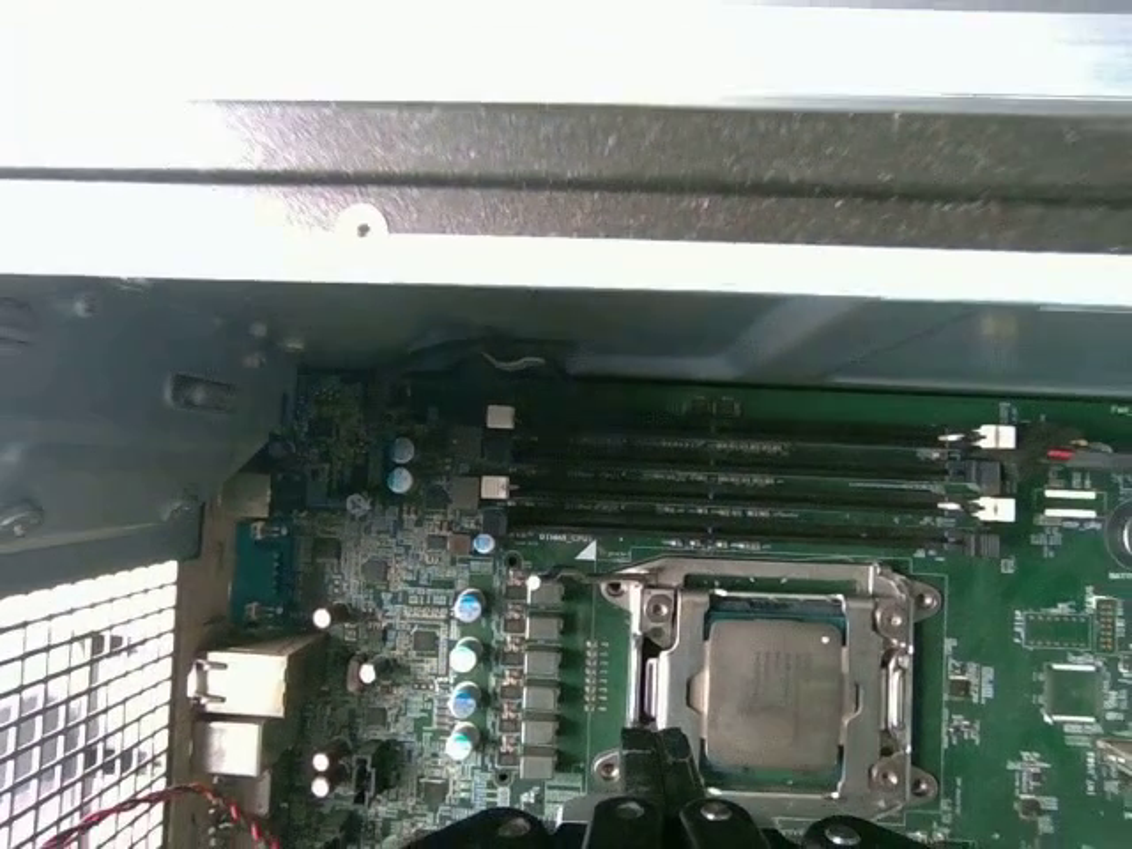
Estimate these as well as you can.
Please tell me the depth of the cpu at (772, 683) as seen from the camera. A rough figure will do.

20 centimeters

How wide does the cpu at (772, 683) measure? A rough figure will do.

4 centimeters

